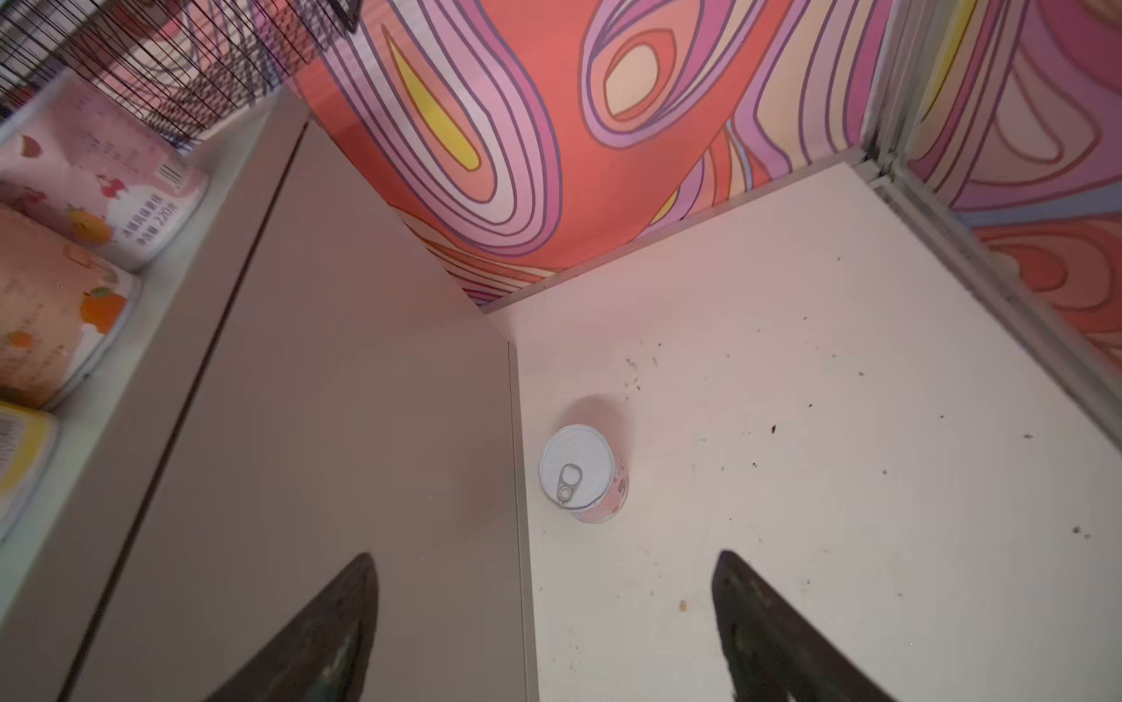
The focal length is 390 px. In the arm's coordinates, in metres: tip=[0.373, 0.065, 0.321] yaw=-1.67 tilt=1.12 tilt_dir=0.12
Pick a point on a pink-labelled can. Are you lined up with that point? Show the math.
Pink-labelled can: pixel (582, 474)
Spot straight below the gripper: (687, 616)
Gap right in the picture ≈ -0.065 m
Gap up in the picture ≈ 0.103 m
Picture right, in the arm's axes = (cos(yaw), sin(yaw)) = (cos(-1.67), sin(-1.67)) = (-0.099, -0.995)
Picture up, in the arm's axes = (-sin(yaw), cos(yaw)) = (0.995, -0.099)
Move = gap right × picture right + gap up × picture up = -0.065 × (-0.099, -0.995) + 0.103 × (0.995, -0.099) = (0.109, 0.054) m
Target = tip + move = (0.373, 0.065) + (0.109, 0.054) = (0.482, 0.119) m
Distance to move = √(0.109² + 0.054²) = 0.122 m
Lined up (within 0.02 m)? 0.122 ≥ 0.02, so no
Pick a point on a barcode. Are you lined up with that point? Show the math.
Barcode: pixel (173, 169)
Spot straight below the gripper: (687, 616)
Gap right in the picture ≈ -0.182 m
Gap up in the picture ≈ 0.185 m
Picture right, in the arm's axes = (cos(yaw), sin(yaw)) = (cos(-1.67), sin(-1.67)) = (-0.099, -0.995)
Picture up, in the arm's axes = (-sin(yaw), cos(yaw)) = (0.995, -0.099)
Move = gap right × picture right + gap up × picture up = -0.182 × (-0.099, -0.995) + 0.185 × (0.995, -0.099) = (0.202, 0.163) m
Target = tip + move = (0.373, 0.065) + (0.202, 0.163) = (0.575, 0.228) m
Distance to move = √(0.202² + 0.163²) = 0.260 m
Lined up (within 0.02 m)? 0.260 ≥ 0.02, so no
